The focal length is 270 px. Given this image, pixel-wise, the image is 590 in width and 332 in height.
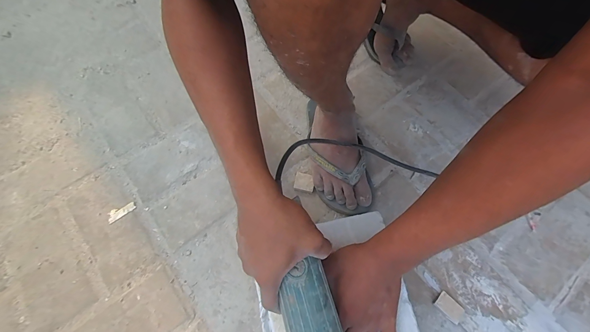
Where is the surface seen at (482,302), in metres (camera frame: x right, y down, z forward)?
(0.301, 0.219, 0.436)

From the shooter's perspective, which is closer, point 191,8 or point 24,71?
point 191,8

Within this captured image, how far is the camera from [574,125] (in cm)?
17.7

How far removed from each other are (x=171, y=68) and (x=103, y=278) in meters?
0.43

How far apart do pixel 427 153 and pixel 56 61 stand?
2.704 feet

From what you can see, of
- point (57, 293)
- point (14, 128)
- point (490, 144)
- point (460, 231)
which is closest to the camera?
point (490, 144)

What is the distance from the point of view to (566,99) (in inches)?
7.09

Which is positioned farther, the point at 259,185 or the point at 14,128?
the point at 14,128

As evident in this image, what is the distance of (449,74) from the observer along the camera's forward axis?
0.61m

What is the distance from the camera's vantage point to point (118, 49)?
62.3 centimetres

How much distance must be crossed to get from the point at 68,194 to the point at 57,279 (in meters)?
0.15

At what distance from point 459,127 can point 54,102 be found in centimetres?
85.1

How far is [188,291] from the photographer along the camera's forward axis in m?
0.44

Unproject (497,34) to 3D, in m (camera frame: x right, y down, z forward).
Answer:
(0.310, -0.201, 0.417)

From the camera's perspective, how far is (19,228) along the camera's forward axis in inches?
19.02

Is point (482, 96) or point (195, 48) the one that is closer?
point (195, 48)

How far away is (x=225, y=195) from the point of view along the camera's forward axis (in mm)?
499

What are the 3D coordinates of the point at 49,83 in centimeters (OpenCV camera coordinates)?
(-53.7, -18.0, 59.5)

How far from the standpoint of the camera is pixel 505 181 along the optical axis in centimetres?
21.1

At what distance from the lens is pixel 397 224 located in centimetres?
30.5

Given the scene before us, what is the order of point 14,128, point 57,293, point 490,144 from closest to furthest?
point 490,144 → point 57,293 → point 14,128

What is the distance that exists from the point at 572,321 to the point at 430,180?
0.966 ft

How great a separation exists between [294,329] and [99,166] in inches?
18.87
